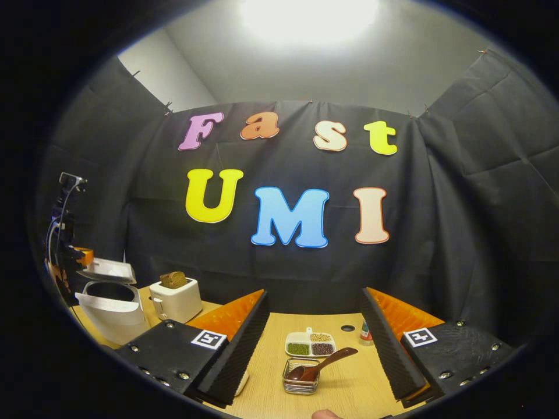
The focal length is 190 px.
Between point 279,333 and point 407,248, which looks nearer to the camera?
point 279,333

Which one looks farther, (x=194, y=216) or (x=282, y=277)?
(x=194, y=216)

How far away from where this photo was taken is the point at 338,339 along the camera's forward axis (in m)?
0.469

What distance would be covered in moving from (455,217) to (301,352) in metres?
0.845

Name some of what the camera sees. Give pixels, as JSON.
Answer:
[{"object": "wooden spoon", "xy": [321, 364]}, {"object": "rice cooker", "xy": [108, 302]}, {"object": "little wire chopstick holder", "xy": [300, 384]}]

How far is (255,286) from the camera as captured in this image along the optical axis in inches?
32.74

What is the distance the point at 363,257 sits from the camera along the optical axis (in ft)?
2.550

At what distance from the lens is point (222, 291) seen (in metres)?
0.843

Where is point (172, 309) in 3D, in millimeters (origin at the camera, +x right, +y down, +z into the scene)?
(-395, 378, 478)

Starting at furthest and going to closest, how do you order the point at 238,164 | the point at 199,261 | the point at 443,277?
the point at 238,164, the point at 199,261, the point at 443,277

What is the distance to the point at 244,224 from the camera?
90.5cm

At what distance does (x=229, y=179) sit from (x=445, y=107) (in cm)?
128.4

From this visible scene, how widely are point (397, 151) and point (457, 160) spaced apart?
0.391m

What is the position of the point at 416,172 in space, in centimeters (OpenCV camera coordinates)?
(69.9, -22.9, 76.4)

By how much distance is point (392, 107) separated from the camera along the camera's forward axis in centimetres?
208.1

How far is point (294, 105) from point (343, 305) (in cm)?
135.7

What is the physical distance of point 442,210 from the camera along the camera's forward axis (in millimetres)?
596

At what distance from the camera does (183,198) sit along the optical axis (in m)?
0.969
